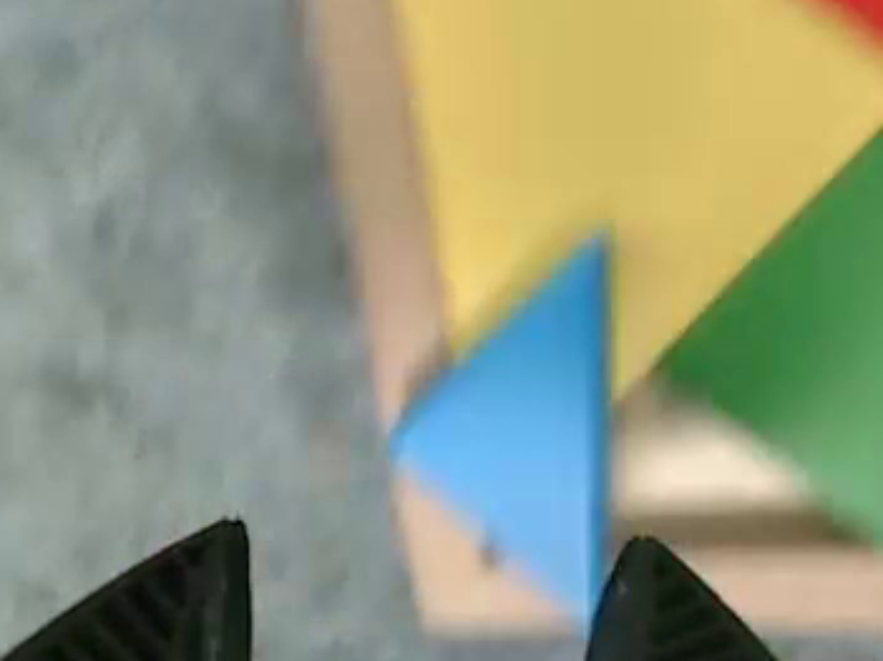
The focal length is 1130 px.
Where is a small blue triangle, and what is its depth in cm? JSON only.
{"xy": [527, 431], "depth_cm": 13.5}
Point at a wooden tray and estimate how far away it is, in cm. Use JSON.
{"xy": [335, 76], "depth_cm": 13.2}
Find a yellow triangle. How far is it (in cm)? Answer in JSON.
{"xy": [612, 56], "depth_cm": 12.1}
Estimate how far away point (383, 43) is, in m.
0.129
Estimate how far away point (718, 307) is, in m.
0.128
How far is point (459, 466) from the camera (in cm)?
14.0
